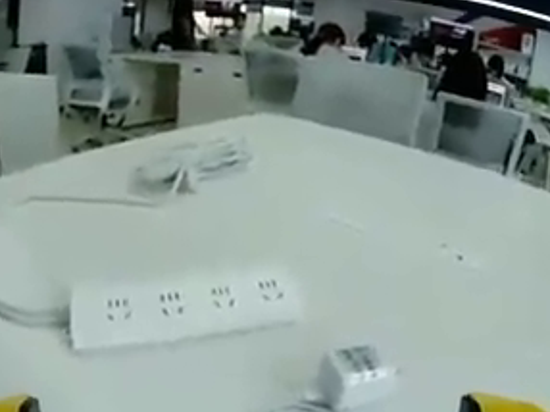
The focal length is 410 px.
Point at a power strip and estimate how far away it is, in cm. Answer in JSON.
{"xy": [185, 307], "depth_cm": 33.1}
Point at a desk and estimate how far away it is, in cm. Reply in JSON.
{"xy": [539, 328], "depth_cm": 35.9}
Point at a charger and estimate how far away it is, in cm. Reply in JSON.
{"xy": [358, 374], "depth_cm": 26.0}
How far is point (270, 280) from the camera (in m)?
0.368
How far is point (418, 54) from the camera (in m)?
4.124
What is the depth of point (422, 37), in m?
4.156
